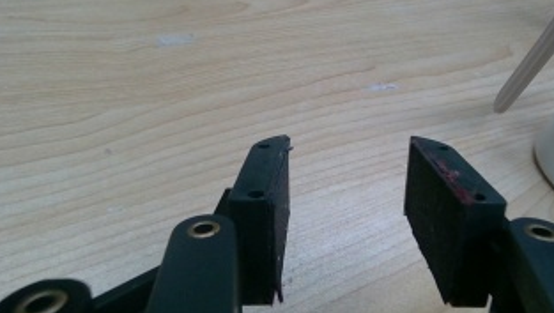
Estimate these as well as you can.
Input: Is the camera more than 7 cm away from the spot at pixel 87,149?
1. Yes 2. No
Output: 1
Input: Estimate how far from the lens the spot at pixel 222,152 is.
1. 17.5 cm 2. 34.1 cm
Output: 1
Input: For this image, determine the depth of the spot at pixel 98,202.
1. 1.9 cm 2. 7.6 cm 3. 15.1 cm 4. 3.8 cm
Output: 3
Input: How much deeper does the spot at pixel 390,151 sit in the image than the spot at pixel 29,274?
1. 1.8 cm 2. 3.3 cm 3. 5.8 cm
Output: 3
Input: Please report the distance between the lens and the spot at pixel 69,244.
1. 19.6 cm 2. 13.8 cm
Output: 2
Input: Could you estimate how far the spot at pixel 390,283 is from the camera?
1. 8.1 cm 2. 4.7 cm 3. 13.9 cm
Output: 3
